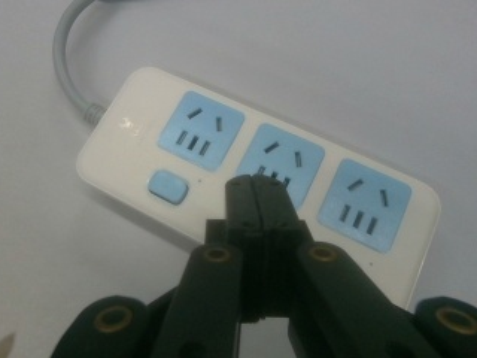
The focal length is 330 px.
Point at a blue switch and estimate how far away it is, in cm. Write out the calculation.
Position in the image: (169, 185)
Opposite edges: (151, 177), (186, 195)
Span in pixels = sqrt((186 - 151)^2 + (195 - 177)^2) = 39 px
Real span ≈ 1.9 cm
Distance = focal length * real span / span in pixels = 330 * 1.9 / 39 = 16.1 cm
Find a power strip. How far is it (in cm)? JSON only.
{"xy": [131, 134], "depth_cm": 16.1}
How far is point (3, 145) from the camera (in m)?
0.196
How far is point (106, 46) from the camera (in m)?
0.210
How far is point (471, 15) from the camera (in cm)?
20.1
